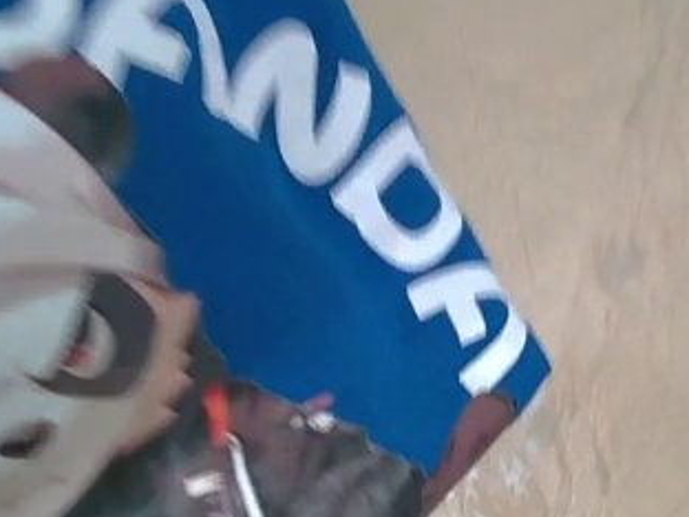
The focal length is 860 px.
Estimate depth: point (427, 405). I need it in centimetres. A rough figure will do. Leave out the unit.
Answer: 19
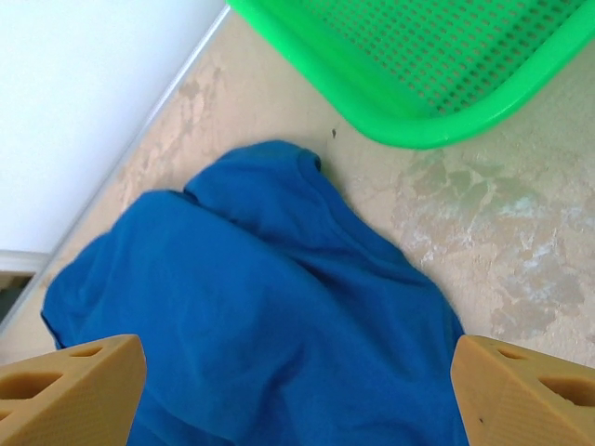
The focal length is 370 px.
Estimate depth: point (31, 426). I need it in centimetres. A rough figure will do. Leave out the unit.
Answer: 6
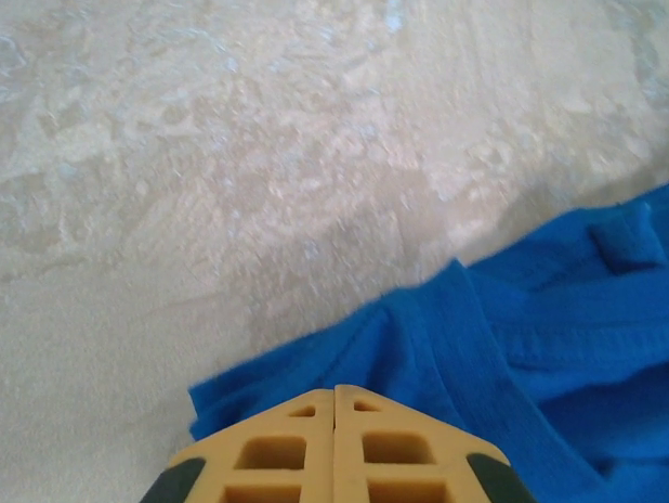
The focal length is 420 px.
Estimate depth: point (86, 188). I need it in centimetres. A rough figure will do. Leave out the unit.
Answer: 13
